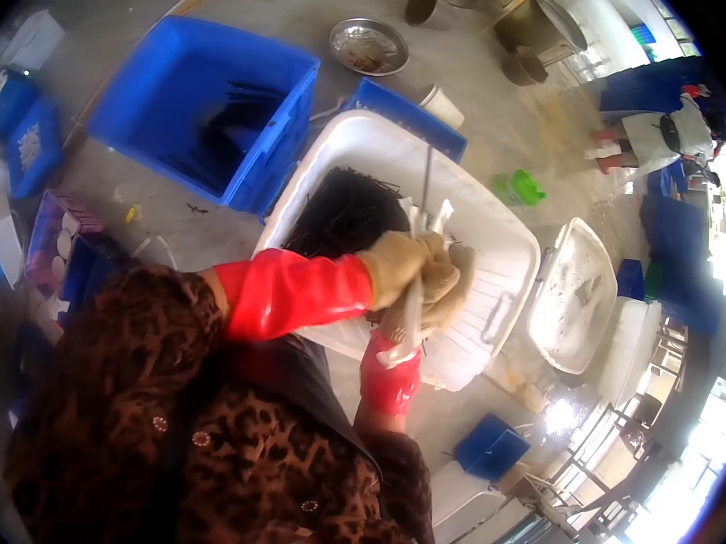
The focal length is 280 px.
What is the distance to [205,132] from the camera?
661 mm

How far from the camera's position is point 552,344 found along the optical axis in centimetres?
110.2

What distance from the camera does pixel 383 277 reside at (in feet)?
1.040

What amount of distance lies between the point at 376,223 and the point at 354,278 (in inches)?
25.43

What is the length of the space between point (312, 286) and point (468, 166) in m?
1.372

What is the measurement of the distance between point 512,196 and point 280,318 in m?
1.403

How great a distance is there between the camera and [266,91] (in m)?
0.626

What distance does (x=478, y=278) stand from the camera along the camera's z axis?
914 millimetres

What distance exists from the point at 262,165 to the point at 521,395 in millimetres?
1971

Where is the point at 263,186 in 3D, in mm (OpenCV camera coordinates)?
(-288, -254, 754)

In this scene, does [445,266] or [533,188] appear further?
[533,188]

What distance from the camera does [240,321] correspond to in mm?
266

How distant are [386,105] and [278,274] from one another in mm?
1091

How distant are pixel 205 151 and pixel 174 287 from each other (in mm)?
647

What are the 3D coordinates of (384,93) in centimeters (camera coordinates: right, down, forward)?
(9.8, -72.3, 96.1)

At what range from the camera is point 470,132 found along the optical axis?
1322 mm

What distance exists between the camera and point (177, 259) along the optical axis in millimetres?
1063

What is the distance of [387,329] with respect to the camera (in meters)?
0.372

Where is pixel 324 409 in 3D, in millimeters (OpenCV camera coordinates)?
(-41, 151, 278)
